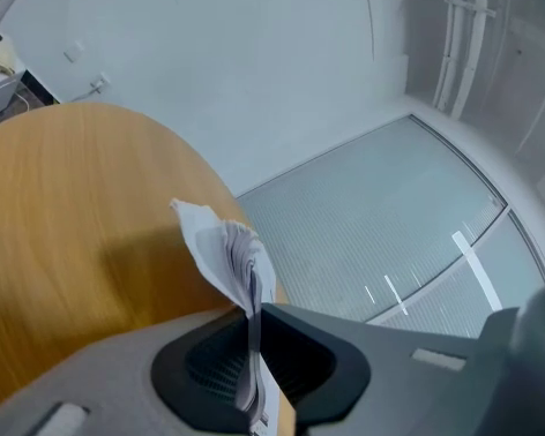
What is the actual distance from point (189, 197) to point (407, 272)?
1043mm

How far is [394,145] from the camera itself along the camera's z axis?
117.5 centimetres

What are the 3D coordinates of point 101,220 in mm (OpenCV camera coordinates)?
(-147, 2, 109)

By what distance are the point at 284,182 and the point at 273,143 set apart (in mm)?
330

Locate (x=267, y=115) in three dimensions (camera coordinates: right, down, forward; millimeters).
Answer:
(-24, -714, 1119)

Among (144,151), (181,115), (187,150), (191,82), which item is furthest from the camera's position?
(181,115)

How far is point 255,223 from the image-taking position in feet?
3.817

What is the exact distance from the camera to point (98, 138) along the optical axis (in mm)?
131

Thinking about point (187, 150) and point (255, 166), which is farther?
point (255, 166)

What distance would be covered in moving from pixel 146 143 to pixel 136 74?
0.928 metres

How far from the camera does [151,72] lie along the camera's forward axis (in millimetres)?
648

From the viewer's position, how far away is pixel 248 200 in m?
1.273

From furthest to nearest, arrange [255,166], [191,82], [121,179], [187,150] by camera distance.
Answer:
[255,166]
[191,82]
[187,150]
[121,179]

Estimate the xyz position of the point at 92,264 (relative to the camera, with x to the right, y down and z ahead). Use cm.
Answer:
(-13.1, 3.5, 8.7)

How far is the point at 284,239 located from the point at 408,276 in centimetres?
71.8

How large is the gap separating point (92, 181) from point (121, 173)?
0.153ft

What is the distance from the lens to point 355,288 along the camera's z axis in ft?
2.716

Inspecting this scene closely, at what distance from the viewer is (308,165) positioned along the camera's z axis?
1.284 m

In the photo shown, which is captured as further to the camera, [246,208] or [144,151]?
[246,208]

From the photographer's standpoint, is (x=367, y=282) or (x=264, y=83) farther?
(x=264, y=83)

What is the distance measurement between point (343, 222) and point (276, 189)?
51.4cm

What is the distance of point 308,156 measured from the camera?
1.326m

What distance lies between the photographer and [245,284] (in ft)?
0.333
